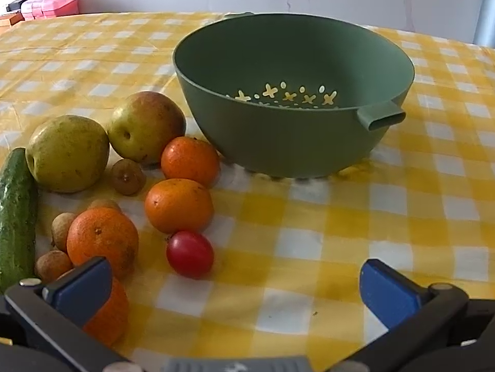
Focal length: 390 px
The small red tomato at [190, 253] is approximately 0.030 meters in width.
From where the picture was taken, the cucumber at [13, 202] is about 0.247 meters away.
Along the camera's viewing axis, the small red tomato at [190, 253] is 0.228 meters out.
